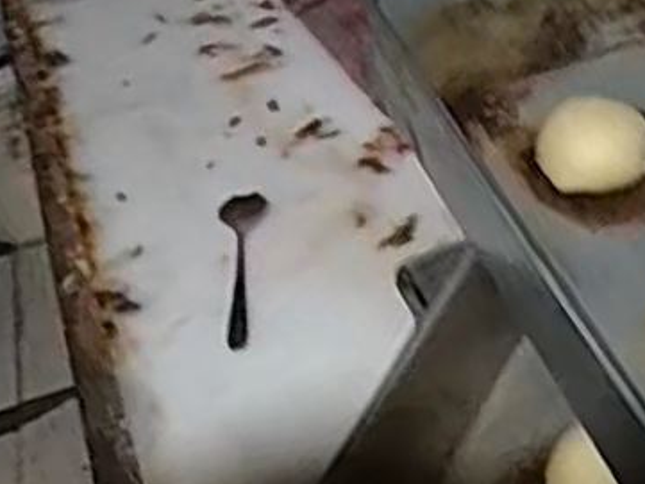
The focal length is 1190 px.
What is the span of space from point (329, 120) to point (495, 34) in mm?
262

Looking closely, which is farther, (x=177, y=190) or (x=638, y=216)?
(x=177, y=190)

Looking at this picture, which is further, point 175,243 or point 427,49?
point 175,243

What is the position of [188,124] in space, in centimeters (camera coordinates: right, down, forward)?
(-8.9, -8.0, 82.1)

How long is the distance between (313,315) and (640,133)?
0.24 meters

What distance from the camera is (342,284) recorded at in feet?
2.26

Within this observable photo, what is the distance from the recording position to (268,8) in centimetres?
93.2

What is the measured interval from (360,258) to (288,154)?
0.394 feet

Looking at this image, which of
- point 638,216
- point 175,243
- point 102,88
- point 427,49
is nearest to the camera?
point 638,216

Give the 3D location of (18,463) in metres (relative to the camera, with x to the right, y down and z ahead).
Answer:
(-0.443, 0.326, 1.842)

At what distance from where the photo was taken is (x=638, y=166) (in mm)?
495

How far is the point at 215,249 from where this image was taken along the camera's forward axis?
715 mm

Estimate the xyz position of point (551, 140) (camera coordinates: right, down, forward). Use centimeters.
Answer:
(9.8, -4.4, 50.0)

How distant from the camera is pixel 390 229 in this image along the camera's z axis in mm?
720

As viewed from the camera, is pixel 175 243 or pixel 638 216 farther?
pixel 175 243

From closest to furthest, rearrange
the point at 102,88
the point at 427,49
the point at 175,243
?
the point at 427,49
the point at 175,243
the point at 102,88

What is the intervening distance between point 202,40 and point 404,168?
0.776 feet

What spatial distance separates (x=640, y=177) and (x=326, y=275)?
25.1 cm

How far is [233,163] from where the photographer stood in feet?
2.61

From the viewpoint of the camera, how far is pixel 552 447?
466 mm

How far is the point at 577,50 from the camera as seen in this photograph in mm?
567

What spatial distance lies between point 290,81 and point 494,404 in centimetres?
38.8

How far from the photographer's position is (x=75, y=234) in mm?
772
